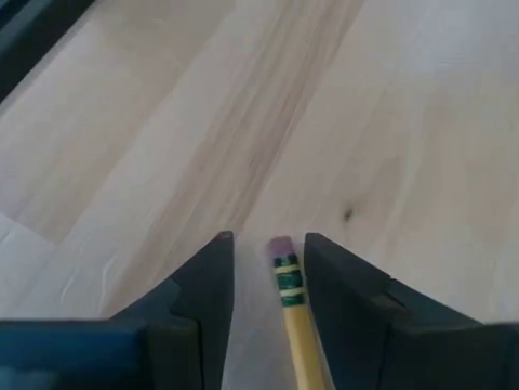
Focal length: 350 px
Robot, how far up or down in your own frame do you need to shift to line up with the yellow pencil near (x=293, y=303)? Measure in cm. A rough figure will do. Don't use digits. One centimetre down.
